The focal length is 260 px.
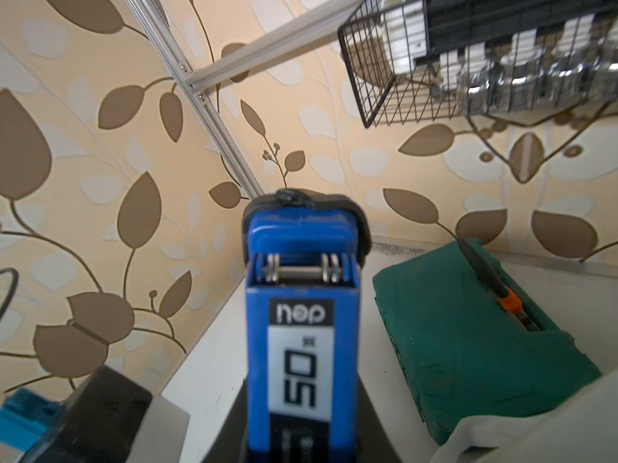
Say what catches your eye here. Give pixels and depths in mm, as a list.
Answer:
- blue stapler (300, 321): 54 mm
- green case (480, 340): 347 mm

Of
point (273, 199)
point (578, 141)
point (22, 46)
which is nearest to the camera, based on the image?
point (273, 199)

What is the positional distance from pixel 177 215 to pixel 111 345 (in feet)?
0.96

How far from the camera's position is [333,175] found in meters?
0.58

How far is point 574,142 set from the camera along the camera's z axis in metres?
0.34

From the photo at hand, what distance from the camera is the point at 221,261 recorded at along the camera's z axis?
0.74 meters

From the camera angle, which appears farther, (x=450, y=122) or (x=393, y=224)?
(x=393, y=224)

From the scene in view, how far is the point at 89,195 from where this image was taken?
0.47 m

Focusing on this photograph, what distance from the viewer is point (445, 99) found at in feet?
0.75

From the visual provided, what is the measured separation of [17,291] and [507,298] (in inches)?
29.88

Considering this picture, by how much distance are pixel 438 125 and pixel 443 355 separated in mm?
307

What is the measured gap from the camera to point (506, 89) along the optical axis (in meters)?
0.20

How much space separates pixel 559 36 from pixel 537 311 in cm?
32.5

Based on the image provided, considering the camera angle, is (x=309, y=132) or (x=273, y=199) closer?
(x=273, y=199)

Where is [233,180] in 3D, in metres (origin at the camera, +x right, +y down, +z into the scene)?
(-0.219, -0.140, 0.741)

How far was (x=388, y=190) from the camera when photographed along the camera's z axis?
531 millimetres

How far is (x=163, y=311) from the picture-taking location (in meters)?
0.62

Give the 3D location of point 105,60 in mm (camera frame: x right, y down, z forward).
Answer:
(-392, -306, 471)
